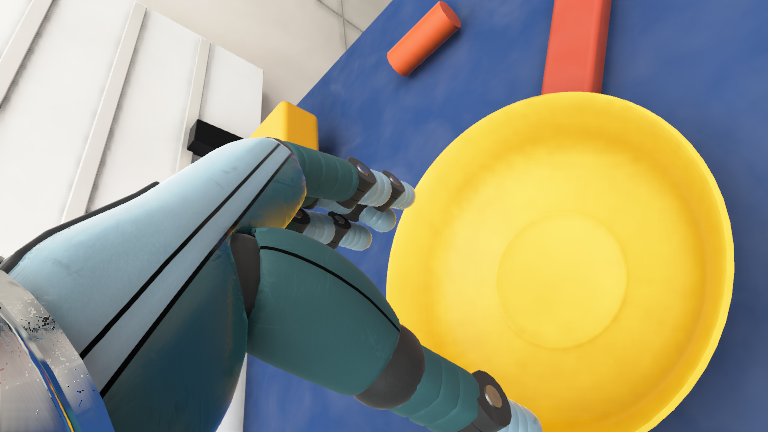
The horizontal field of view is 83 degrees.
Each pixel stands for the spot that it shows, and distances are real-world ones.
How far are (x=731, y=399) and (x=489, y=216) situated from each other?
0.157 m

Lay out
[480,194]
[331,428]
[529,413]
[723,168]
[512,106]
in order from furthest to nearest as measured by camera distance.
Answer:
[331,428], [480,194], [512,106], [723,168], [529,413]

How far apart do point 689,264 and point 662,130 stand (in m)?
0.063

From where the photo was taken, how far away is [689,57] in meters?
0.247

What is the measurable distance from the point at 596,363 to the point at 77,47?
26.49 inches

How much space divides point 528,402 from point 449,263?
0.103m

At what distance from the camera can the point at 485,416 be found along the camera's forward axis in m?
0.102

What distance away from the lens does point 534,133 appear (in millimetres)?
268

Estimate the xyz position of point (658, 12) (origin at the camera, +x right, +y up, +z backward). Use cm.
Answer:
(16.8, 12.5, -26.8)

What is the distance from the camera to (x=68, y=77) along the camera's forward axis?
536 millimetres

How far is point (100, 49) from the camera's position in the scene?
1.920 ft

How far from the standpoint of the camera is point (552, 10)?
0.332 meters

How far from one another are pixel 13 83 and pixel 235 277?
589mm

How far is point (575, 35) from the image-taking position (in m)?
0.287

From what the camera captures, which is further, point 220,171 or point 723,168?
point 723,168

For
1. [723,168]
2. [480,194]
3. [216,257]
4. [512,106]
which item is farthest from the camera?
[480,194]

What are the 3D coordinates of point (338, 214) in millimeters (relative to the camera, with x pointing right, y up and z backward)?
(-20, 1, -189)

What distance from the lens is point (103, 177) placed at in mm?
508

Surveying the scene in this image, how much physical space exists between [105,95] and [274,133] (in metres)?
0.260

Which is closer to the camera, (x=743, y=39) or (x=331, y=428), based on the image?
(x=743, y=39)

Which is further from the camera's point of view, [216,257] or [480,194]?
[480,194]

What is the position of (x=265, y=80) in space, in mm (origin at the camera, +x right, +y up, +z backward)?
(-235, 269, -869)

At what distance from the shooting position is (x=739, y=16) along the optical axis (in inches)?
9.21
